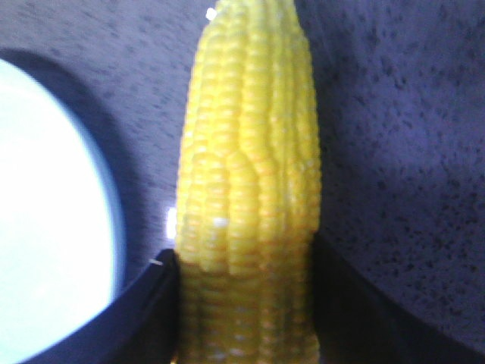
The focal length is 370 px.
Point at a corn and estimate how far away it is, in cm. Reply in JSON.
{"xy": [248, 186], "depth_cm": 10.0}
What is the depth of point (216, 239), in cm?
9.9
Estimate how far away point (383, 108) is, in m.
0.145
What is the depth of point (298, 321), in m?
0.074
